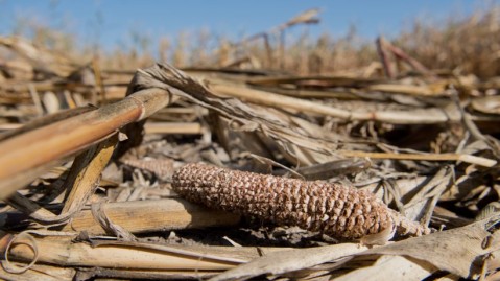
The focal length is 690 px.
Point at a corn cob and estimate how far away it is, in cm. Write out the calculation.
Pixel: (291, 202)
Edges: (172, 179), (429, 231)
Span in pixels = √((429 − 172)² + (231 − 179)²) = 262 px
Real span ≈ 16.0 cm
Depth = focal length × real span ÷ span in pixels = 690 × 16.0 ÷ 262 = 42.1 cm
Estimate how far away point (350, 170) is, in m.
0.504
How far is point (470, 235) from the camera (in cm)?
42.5
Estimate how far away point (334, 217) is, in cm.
41.0
